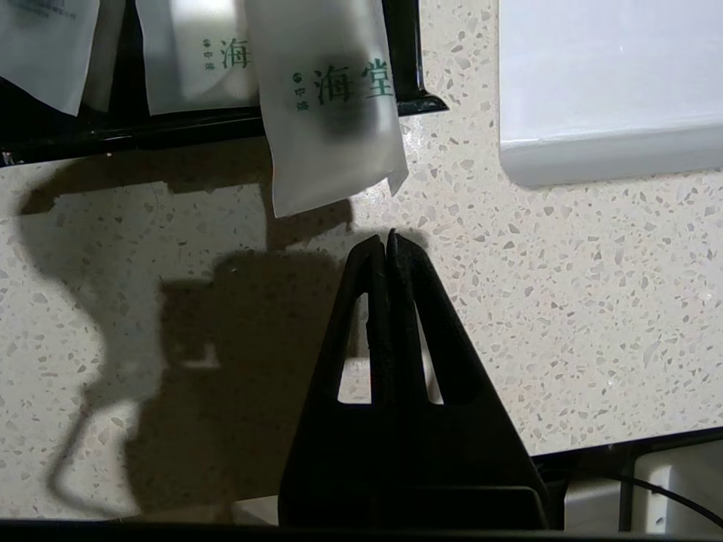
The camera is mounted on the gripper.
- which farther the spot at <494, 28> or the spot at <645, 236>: spot at <645, 236>
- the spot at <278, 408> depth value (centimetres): 21.1
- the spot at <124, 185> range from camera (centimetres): 17.9
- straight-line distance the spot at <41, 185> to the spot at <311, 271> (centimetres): 10.4
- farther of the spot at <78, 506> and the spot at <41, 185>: spot at <78, 506>
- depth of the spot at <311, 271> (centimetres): 19.8
